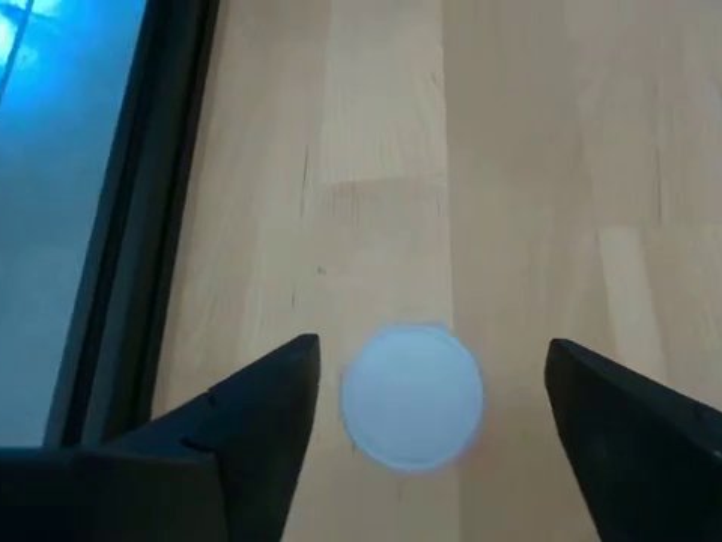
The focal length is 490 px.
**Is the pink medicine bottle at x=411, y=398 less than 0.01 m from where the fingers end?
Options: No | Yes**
No

